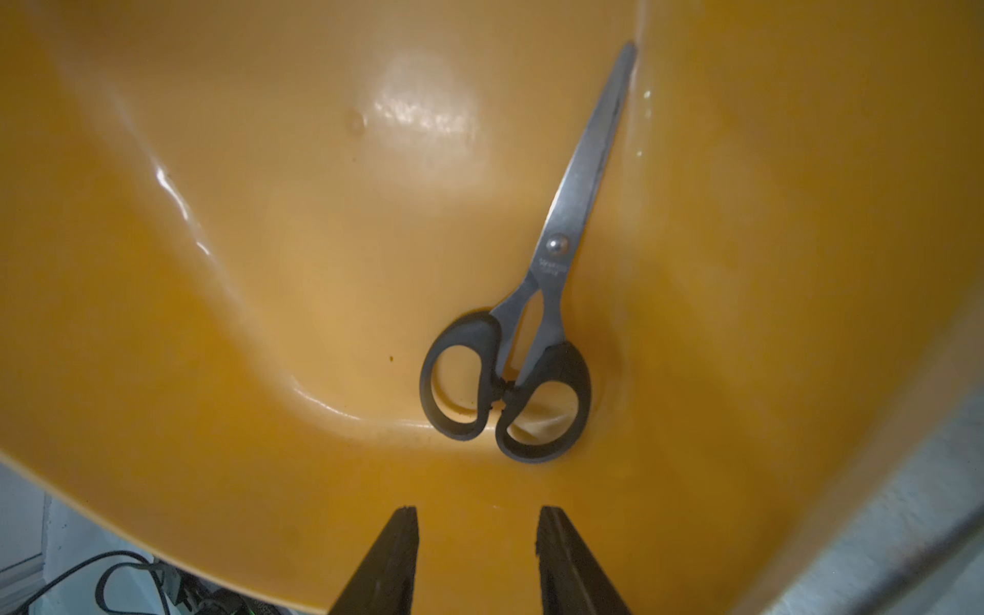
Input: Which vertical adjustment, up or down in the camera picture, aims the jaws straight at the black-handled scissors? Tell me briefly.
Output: Shift up.
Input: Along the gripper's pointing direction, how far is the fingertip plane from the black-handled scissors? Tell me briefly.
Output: About 4.1 cm, forward only.
